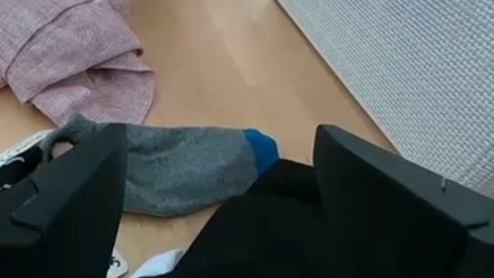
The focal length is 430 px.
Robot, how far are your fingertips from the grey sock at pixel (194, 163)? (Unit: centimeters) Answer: 20 cm.
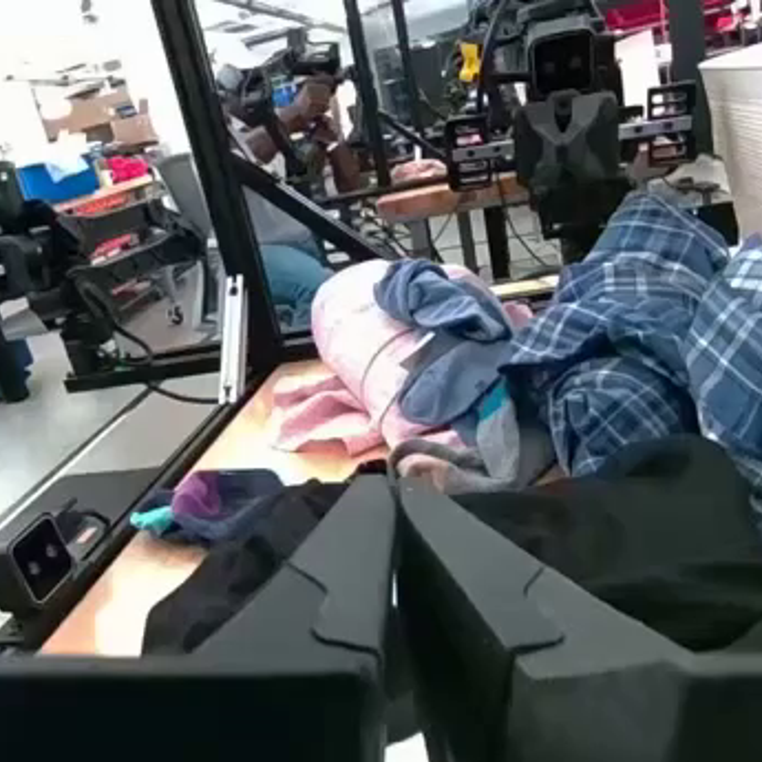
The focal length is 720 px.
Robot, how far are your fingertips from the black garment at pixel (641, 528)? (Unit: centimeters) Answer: 24 cm.
